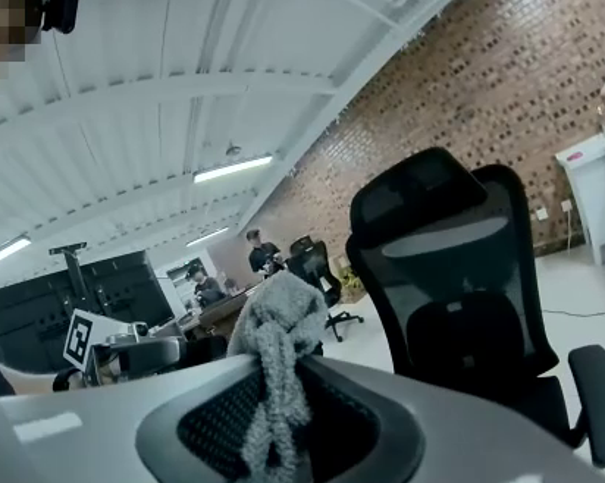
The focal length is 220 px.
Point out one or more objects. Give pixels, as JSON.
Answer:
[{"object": "grey cloth", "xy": [275, 397]}]

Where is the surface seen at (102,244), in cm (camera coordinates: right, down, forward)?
(-368.2, 4.5, 320.2)

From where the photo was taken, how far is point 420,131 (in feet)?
6.76

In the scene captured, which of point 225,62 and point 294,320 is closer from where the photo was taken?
point 294,320

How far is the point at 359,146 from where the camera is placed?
8.734 ft

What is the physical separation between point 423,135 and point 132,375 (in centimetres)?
267.6

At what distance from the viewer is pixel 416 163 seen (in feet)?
1.63

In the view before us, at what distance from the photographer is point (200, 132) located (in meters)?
2.34

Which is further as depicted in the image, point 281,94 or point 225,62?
point 281,94

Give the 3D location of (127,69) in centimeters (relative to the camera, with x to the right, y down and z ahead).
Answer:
(-128.1, -129.3, 112.1)

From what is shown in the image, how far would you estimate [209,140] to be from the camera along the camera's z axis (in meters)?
2.57

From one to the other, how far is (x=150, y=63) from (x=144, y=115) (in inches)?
21.93

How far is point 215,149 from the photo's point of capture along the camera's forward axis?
2.83 m

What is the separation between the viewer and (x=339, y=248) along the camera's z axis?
3557 mm

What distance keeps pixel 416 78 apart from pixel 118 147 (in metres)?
3.12

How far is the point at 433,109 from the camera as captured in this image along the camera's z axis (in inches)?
73.55

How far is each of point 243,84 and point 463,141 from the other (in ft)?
7.13

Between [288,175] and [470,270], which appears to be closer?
[470,270]
